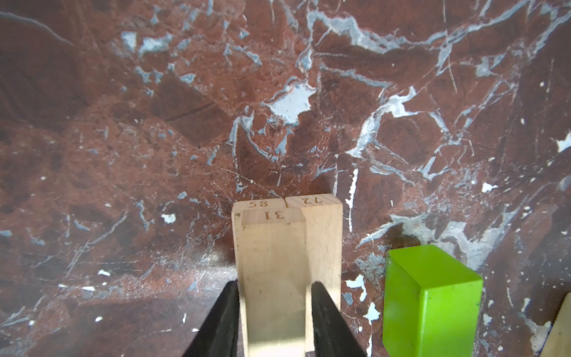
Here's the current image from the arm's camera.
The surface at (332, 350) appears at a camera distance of 0.062 meters.
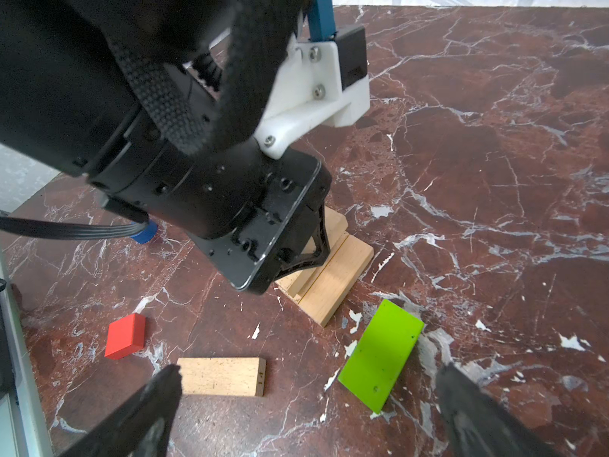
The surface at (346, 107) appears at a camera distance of 0.152 meters.
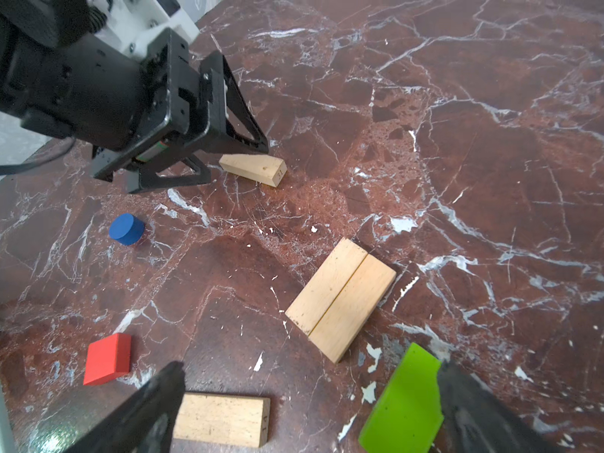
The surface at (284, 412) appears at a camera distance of 0.179 meters.
